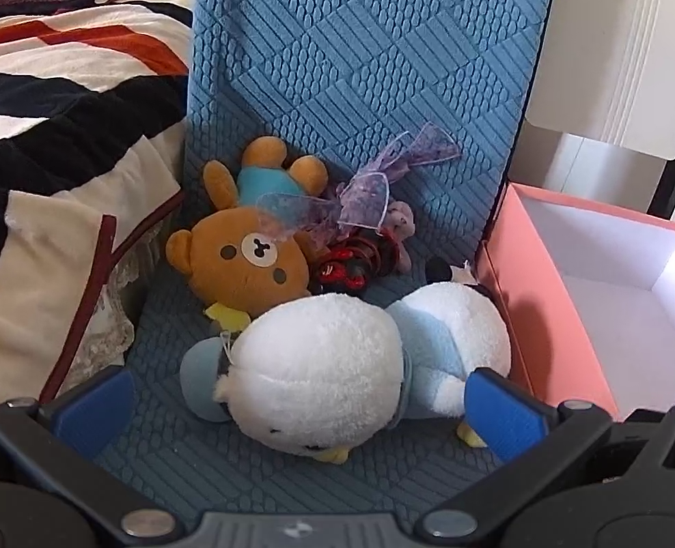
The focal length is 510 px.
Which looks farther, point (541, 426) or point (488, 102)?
point (488, 102)

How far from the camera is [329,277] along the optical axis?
51.6cm

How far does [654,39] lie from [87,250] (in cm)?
68.9

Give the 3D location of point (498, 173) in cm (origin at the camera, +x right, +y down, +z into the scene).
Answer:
(18.7, -11.5, 56.4)

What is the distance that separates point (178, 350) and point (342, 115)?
298 mm

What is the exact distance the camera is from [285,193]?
19.05 inches

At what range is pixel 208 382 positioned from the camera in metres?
0.381

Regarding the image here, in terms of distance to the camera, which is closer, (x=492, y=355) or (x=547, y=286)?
(x=492, y=355)

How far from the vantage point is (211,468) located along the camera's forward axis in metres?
0.371

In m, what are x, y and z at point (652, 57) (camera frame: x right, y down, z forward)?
(0.421, -0.278, 0.536)

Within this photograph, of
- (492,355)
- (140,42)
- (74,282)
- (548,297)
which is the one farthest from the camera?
(140,42)

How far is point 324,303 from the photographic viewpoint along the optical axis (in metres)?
0.368

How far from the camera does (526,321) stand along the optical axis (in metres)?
0.495

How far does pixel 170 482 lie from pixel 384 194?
0.322 meters

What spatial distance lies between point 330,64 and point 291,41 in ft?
0.155

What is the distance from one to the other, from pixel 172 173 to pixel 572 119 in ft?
1.626

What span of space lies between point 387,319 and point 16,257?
0.271 meters

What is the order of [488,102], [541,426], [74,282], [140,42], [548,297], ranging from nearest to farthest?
[541,426] < [74,282] < [548,297] < [488,102] < [140,42]

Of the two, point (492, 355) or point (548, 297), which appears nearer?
point (492, 355)

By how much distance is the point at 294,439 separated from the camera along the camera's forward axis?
34.7 cm

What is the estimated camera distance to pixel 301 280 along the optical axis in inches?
19.48

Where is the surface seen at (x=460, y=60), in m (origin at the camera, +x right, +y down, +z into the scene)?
(0.133, -0.225, 0.498)

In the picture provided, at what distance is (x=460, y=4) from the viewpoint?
0.464 metres
